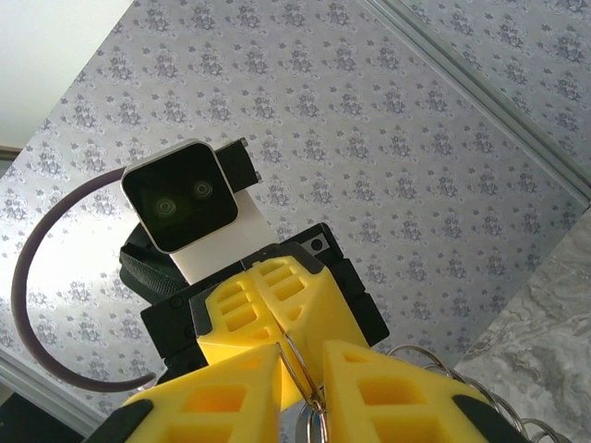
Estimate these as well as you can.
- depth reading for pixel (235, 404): 7.2 cm
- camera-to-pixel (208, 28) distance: 69.0 cm
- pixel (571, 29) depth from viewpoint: 48.7 cm
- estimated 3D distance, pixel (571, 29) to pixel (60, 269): 95.1 cm
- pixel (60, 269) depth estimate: 72.1 cm
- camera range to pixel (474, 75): 69.6 cm
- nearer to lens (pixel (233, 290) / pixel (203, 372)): Pixel (203, 372)
